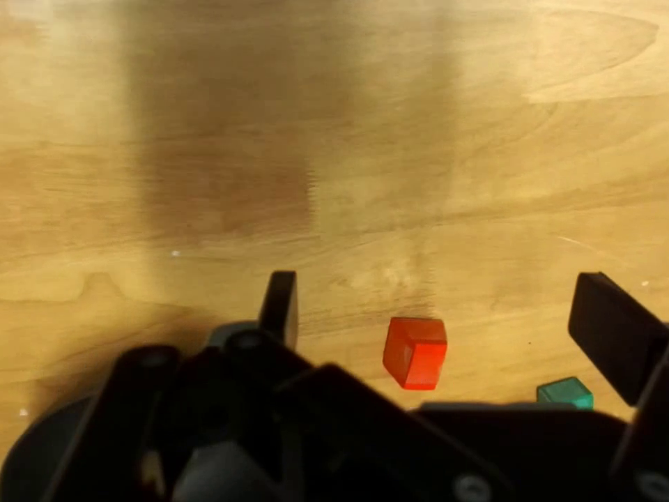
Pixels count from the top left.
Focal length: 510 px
[request] Looking at this photo, what's the depth of the point at (x=14, y=183)?
A: 7 cm
B: 62 cm
C: 14 cm
D: 29 cm
[reply] D: 29 cm
[request] Looking at this photo, what's the depth of the point at (x=565, y=54)?
A: 16 cm
B: 32 cm
[reply] B: 32 cm
[request] Looking at this photo, what's the depth of the point at (x=630, y=86)?
A: 63 cm
B: 120 cm
C: 33 cm
D: 17 cm
[reply] C: 33 cm
[request] Looking at this photo, what's the depth of the point at (x=410, y=298)?
A: 24 cm
B: 53 cm
C: 79 cm
D: 36 cm
[reply] D: 36 cm
[request] Looking at this photo, what's the depth of the point at (x=237, y=222)?
A: 49 cm
B: 75 cm
C: 32 cm
D: 115 cm
[reply] C: 32 cm
[request] Looking at this photo, what's the depth of the point at (x=339, y=113)?
A: 31 cm
B: 18 cm
[reply] A: 31 cm
[request] What's the distance to the point at (x=516, y=56) from the camera position?
A: 62 cm
B: 31 cm
[reply] B: 31 cm
